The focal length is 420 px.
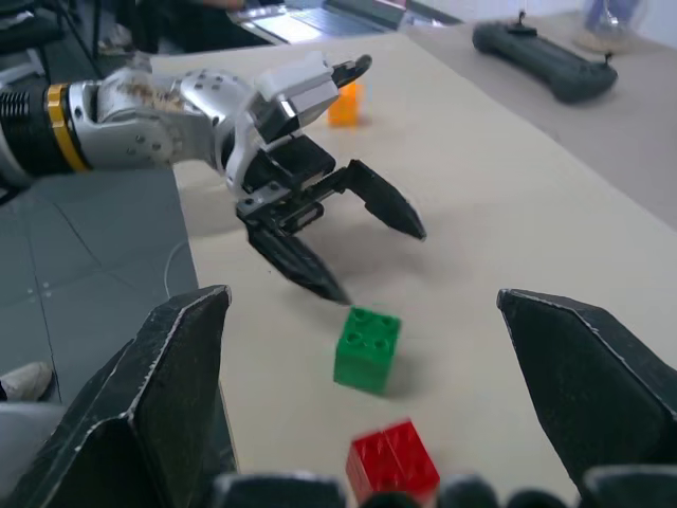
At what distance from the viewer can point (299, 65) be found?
0.744 ft

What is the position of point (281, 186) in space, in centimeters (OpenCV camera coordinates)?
(-3.3, -4.4, 26.8)

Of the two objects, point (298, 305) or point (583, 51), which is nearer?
point (298, 305)

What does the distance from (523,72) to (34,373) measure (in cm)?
115.4

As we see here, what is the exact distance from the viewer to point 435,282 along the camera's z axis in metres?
0.301

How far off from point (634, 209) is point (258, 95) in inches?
13.57

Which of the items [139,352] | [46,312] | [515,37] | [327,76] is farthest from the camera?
[46,312]

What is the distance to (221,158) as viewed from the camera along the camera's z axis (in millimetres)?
290

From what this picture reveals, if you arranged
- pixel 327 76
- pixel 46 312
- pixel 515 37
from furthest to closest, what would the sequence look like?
pixel 46 312 > pixel 515 37 > pixel 327 76

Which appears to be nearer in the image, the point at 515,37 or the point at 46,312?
the point at 515,37

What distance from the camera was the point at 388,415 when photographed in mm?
235

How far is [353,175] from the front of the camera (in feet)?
0.981

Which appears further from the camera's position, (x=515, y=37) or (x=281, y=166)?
(x=515, y=37)

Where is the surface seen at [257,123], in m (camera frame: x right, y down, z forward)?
(-0.044, -0.077, 0.243)

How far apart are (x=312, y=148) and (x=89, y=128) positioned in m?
0.149

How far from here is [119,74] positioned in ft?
0.948

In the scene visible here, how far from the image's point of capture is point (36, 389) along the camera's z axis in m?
0.947

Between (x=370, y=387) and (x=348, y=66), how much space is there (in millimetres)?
203

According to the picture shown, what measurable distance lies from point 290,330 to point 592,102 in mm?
503

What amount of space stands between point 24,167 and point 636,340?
1.137 feet

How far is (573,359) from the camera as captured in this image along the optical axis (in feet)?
0.245

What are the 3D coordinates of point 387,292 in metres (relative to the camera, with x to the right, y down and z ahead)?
(0.038, 0.026, 0.294)

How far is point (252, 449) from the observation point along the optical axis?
0.220 meters
